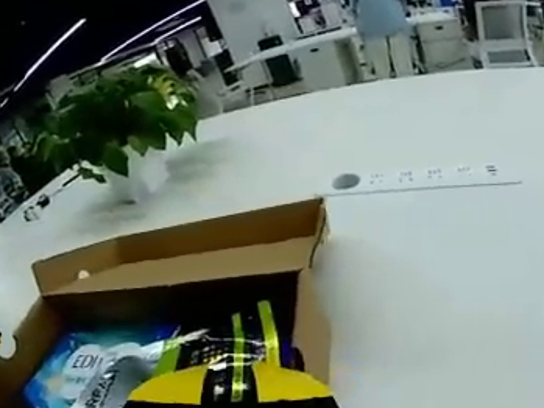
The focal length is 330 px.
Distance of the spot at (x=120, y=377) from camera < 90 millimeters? no
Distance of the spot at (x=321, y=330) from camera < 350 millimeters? yes
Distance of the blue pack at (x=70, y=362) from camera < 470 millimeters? yes
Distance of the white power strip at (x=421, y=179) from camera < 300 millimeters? no
